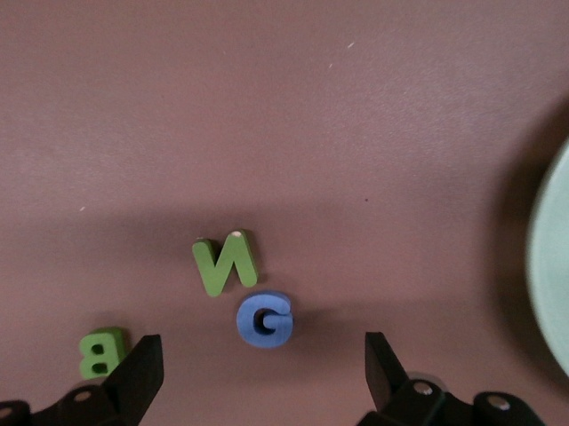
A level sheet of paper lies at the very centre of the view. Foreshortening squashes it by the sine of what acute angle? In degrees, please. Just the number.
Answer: 83
